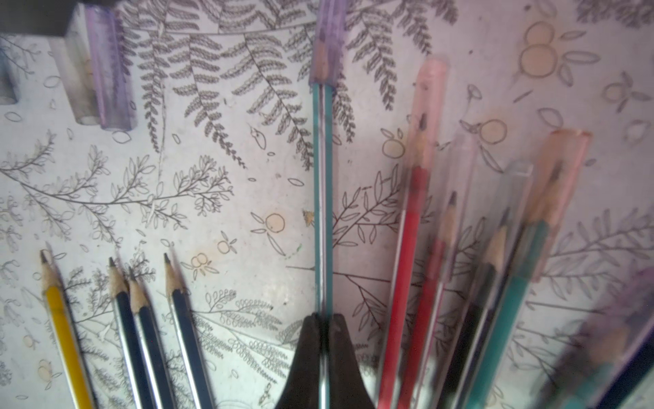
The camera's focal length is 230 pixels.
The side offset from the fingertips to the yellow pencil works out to 0.14 m left.
